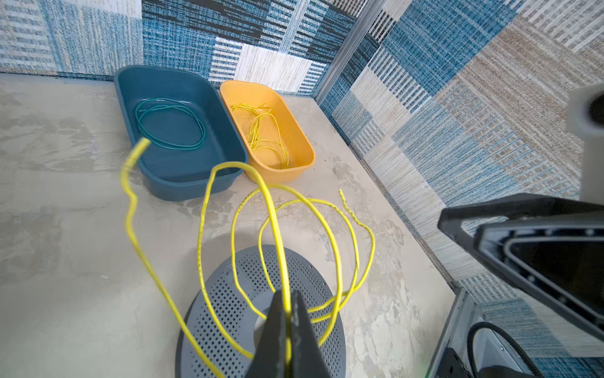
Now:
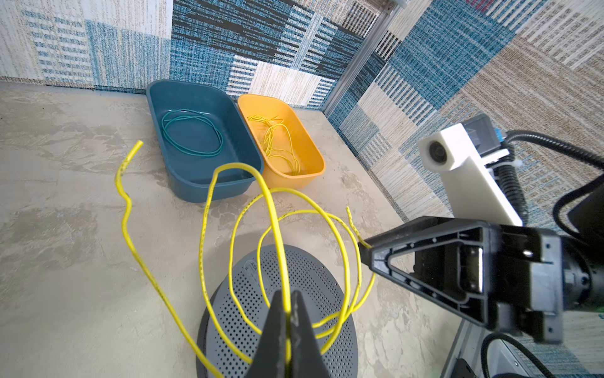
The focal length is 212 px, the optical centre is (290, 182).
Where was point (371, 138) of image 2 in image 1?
[364, 126]
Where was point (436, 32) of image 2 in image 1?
[433, 12]
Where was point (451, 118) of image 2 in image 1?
[446, 105]
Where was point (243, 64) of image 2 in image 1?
[227, 47]
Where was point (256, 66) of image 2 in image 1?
[240, 49]
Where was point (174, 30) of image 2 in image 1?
[145, 8]
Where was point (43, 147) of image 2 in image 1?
out of view
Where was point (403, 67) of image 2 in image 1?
[397, 50]
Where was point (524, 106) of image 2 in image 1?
[522, 93]
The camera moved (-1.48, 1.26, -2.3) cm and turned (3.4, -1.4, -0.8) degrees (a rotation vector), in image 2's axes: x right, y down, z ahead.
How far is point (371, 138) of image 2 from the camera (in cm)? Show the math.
Match in image 1: (364, 126)
Lens distortion: small
Corrected for the turn = (364, 126) rotated by (-3.4, 1.4, 0.8) degrees = (369, 140)
Parallax in x = 369 − 371 = -2 px, too small to triangulate
Depth ≈ 74.5 cm
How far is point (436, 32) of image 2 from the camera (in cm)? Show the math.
Match in image 1: (433, 12)
Lens distortion: small, but non-square pixels can throw off triangulation
Depth ≈ 56.3 cm
